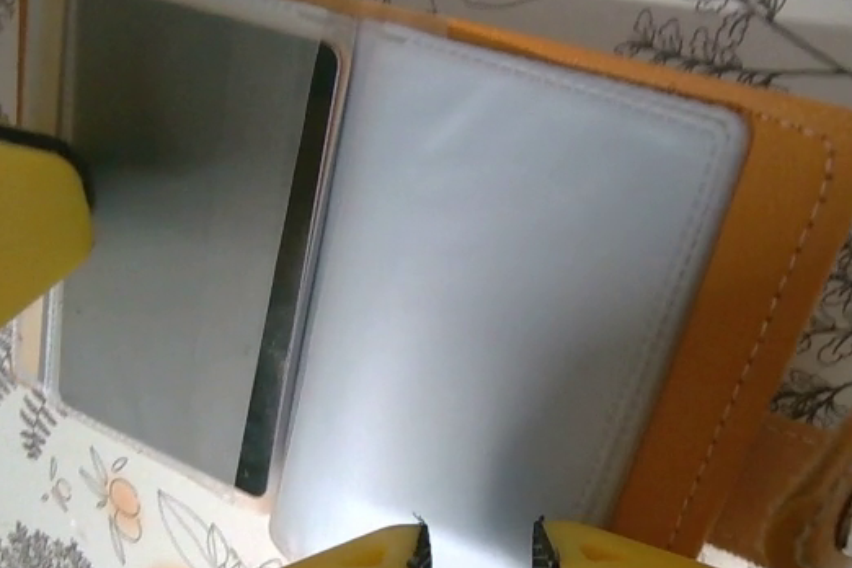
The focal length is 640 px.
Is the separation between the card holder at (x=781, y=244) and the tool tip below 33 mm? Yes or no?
no

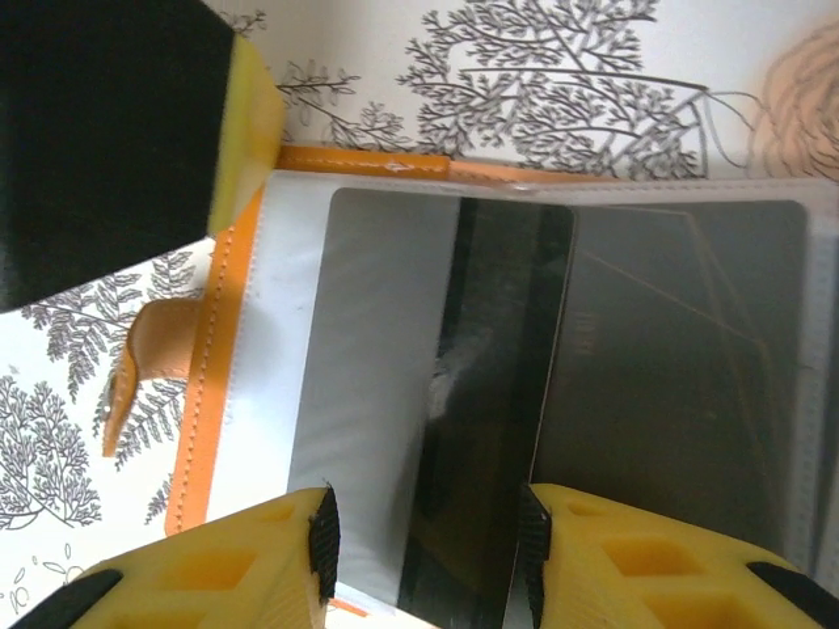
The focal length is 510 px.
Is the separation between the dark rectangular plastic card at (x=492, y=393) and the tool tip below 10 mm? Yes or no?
no

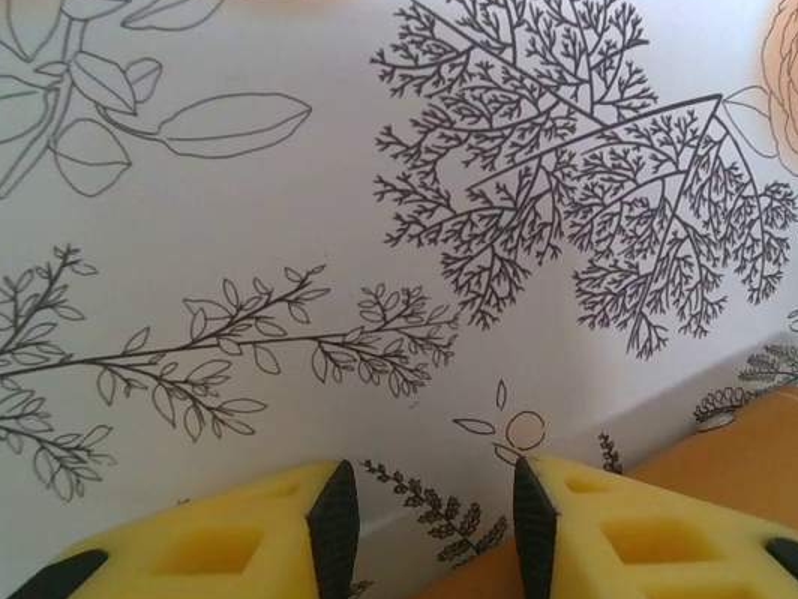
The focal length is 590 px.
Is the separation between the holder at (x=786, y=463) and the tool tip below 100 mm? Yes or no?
yes

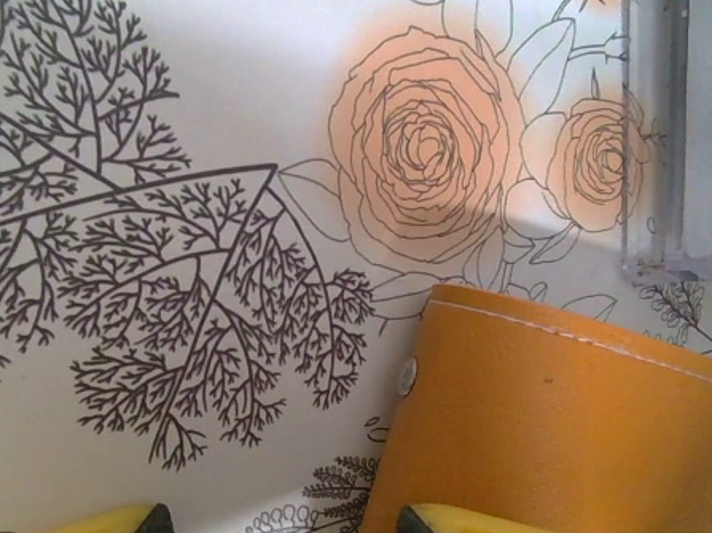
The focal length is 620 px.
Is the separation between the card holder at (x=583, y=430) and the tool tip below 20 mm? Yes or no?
no

